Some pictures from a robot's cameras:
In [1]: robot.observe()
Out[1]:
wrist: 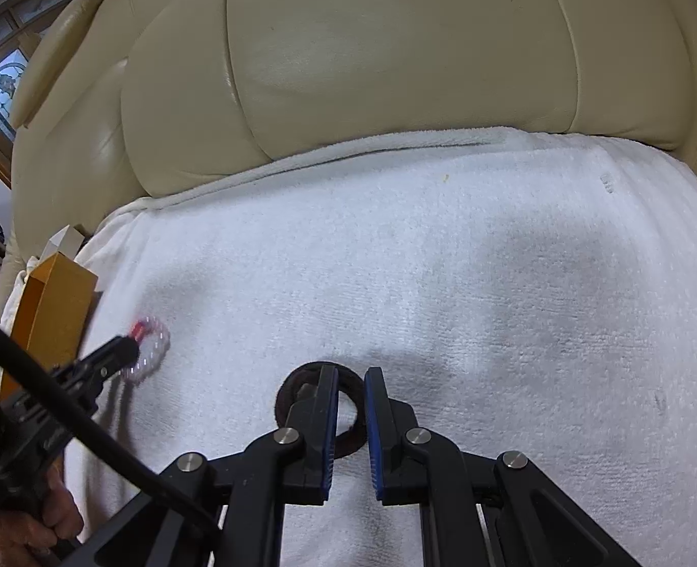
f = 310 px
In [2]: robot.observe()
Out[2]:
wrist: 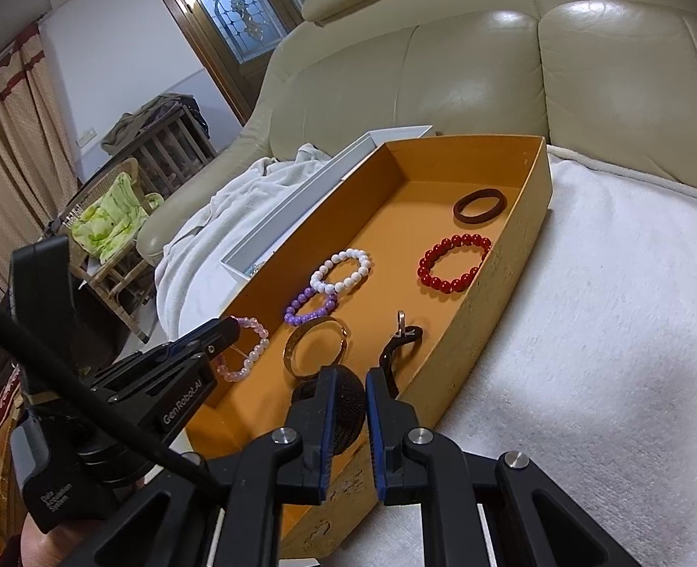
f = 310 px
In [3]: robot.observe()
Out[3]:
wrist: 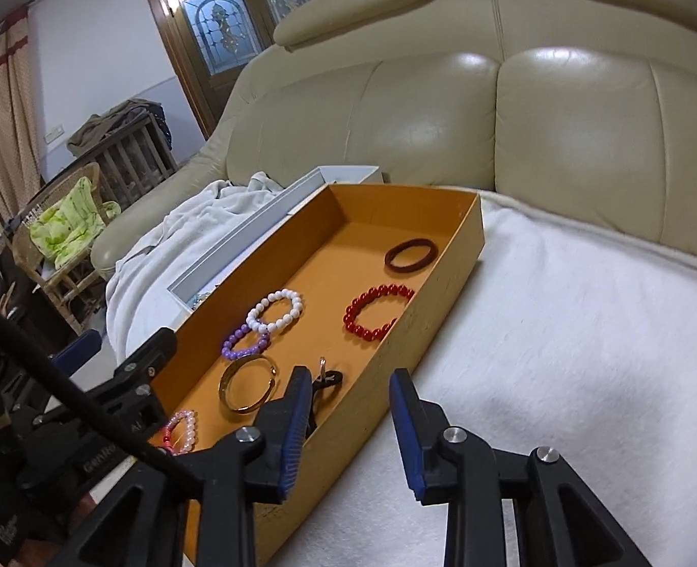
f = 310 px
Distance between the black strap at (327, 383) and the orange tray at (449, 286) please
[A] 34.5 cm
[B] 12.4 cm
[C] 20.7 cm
[B] 12.4 cm
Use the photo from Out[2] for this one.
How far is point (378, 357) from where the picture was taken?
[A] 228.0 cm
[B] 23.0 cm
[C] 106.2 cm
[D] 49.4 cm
[B] 23.0 cm
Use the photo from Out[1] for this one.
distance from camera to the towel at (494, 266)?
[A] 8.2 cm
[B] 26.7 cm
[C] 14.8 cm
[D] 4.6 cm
[C] 14.8 cm
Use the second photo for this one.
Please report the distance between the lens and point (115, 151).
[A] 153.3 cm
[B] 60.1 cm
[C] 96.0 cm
[A] 153.3 cm
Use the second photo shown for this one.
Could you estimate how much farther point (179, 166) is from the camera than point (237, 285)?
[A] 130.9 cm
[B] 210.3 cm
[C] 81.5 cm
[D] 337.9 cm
[A] 130.9 cm
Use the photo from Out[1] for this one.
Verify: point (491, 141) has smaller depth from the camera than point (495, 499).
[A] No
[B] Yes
[A] No
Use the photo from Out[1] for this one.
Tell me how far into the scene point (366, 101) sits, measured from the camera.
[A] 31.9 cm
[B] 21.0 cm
[B] 21.0 cm
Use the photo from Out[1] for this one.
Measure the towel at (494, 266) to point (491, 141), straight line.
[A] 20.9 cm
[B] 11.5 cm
[B] 11.5 cm
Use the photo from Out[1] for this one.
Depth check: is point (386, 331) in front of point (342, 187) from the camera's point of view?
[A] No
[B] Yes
[B] Yes
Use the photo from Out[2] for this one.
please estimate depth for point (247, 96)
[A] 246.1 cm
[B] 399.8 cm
[A] 246.1 cm
